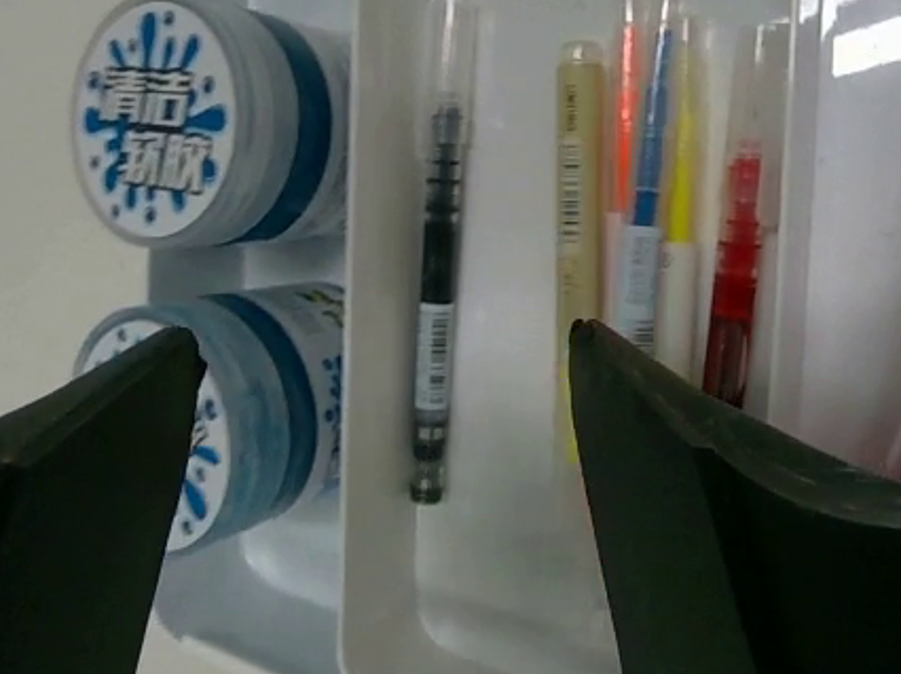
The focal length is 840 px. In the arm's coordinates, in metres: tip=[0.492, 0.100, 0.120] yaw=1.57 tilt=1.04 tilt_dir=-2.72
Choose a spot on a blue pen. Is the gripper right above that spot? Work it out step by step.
Blue pen: at (641, 248)
Spot straight below the gripper: (574, 312)
Gap right in the image ≈ 0.019 m
Gap up in the image ≈ 0.017 m
Image right, in the arm's axes = (cos(yaw), sin(yaw)) = (cos(1.57), sin(1.57)) = (0.001, 1.000)
Image up, in the arm's axes = (-sin(yaw), cos(yaw)) = (-1.000, 0.001)
Move = gap right × image right + gap up × image up = 0.019 × (0.001, 1.000) + 0.017 × (-1.000, 0.001) = (-0.017, 0.019) m
Target = tip + move = (0.492, 0.100) + (-0.017, 0.019) = (0.475, 0.119) m
Length of the move = √((-0.017)² + 0.019²) = 0.025 m
Lined up (within 0.02 m)? 0.025 ≥ 0.02, so no
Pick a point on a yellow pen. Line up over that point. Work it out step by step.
Yellow pen: at (677, 273)
Spot straight below the gripper: (574, 312)
Gap right in the image ≈ 0.028 m
Gap up in the image ≈ 0.010 m
Image right, in the arm's axes = (cos(yaw), sin(yaw)) = (cos(1.57), sin(1.57)) = (0.001, 1.000)
Image up, in the arm's axes = (-sin(yaw), cos(yaw)) = (-1.000, 0.001)
Move = gap right × image right + gap up × image up = 0.028 × (0.001, 1.000) + 0.010 × (-1.000, 0.001) = (-0.010, 0.028) m
Target = tip + move = (0.492, 0.100) + (-0.010, 0.028) = (0.482, 0.128) m
Length of the move = √((-0.010)² + 0.028²) = 0.030 m
Lined up to begin with (within 0.02 m)? 0.030 ≥ 0.02, so no
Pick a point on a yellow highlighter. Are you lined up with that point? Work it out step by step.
Yellow highlighter: at (580, 58)
Spot straight below the gripper: (574, 312)
Gap right in the image ≈ 0.004 m
Gap up in the image ≈ 0.066 m
Image right, in the arm's axes = (cos(yaw), sin(yaw)) = (cos(1.57), sin(1.57)) = (0.001, 1.000)
Image up, in the arm's axes = (-sin(yaw), cos(yaw)) = (-1.000, 0.001)
Move = gap right × image right + gap up × image up = 0.004 × (0.001, 1.000) + 0.066 × (-1.000, 0.001) = (-0.066, 0.004) m
Target = tip + move = (0.492, 0.100) + (-0.066, 0.004) = (0.426, 0.104) m
Length of the move = √((-0.066)² + 0.004²) = 0.066 m
Lined up (within 0.02 m)? 0.066 ≥ 0.02, so no
